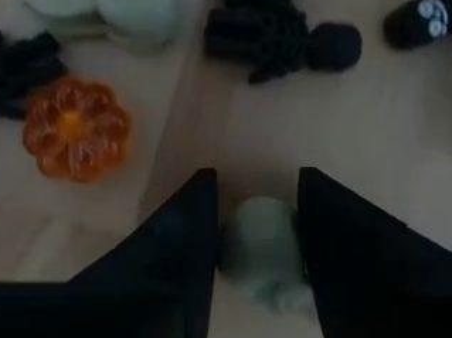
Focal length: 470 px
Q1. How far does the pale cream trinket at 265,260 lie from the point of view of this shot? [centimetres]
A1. Approximately 9.2 cm

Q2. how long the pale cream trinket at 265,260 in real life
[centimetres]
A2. Approximately 2.4 cm

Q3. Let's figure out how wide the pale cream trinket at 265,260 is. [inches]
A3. Approximately 0.7 in

